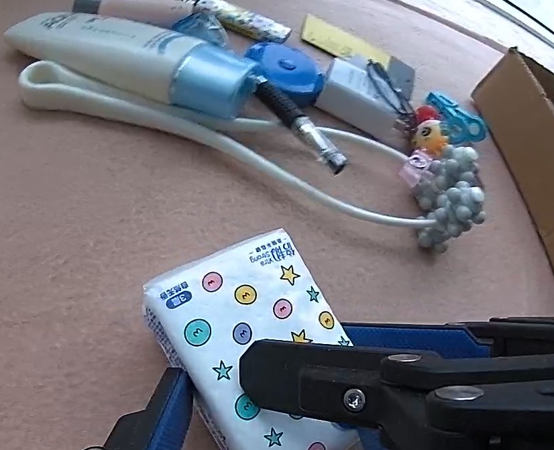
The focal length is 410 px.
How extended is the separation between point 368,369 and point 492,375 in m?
0.032

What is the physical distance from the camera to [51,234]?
0.141 meters

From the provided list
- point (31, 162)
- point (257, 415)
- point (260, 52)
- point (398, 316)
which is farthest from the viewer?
point (260, 52)

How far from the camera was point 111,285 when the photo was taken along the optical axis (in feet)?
0.460

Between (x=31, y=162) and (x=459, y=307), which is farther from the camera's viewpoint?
(x=459, y=307)

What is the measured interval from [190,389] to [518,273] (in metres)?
0.218

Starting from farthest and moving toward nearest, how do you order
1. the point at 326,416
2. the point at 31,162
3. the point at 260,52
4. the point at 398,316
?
the point at 260,52 > the point at 398,316 > the point at 31,162 > the point at 326,416

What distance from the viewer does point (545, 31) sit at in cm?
73.3

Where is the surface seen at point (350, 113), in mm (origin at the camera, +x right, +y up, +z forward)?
(43, 66, 234)

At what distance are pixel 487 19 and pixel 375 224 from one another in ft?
1.938

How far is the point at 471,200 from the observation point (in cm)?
18.2

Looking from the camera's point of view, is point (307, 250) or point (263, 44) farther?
point (263, 44)

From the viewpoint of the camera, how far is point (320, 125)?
0.229 meters

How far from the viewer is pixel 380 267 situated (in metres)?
0.189

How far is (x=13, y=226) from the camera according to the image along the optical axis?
0.137 m

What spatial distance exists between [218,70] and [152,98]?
0.032 metres

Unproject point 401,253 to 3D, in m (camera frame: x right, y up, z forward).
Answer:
(0.062, -0.014, 0.199)

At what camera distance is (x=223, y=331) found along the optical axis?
11.6 centimetres

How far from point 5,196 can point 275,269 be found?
114mm

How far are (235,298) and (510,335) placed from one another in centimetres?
8.5

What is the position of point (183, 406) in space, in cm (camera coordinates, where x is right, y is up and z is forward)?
(-2.5, -4.8, 10.1)

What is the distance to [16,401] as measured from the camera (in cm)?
10.7
